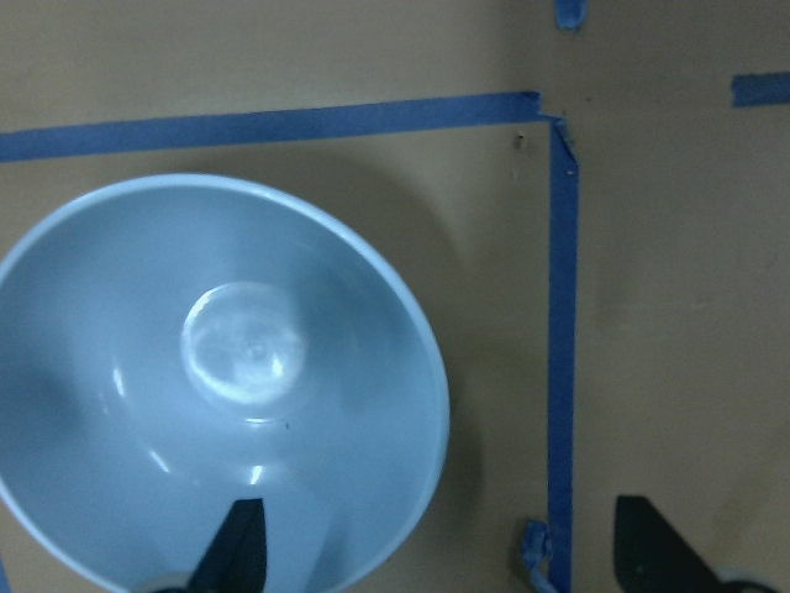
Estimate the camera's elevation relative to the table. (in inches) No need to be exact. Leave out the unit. 8
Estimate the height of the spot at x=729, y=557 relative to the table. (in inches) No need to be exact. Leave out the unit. 0
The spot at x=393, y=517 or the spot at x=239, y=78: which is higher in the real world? spot at x=393, y=517
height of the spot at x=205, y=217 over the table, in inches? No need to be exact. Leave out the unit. 1
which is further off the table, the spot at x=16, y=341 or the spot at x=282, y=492 spot at x=16, y=341
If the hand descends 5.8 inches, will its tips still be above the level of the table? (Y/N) N
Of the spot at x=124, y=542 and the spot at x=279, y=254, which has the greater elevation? spot at x=124, y=542
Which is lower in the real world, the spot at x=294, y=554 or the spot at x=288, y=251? spot at x=288, y=251
